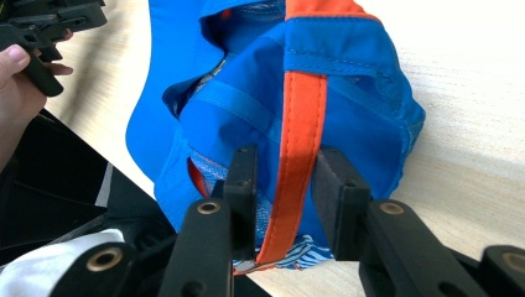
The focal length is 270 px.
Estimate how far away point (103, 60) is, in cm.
35.2
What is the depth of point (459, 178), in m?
0.116
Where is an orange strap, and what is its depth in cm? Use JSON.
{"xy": [300, 142], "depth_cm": 8.8}
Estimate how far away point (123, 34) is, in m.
0.329
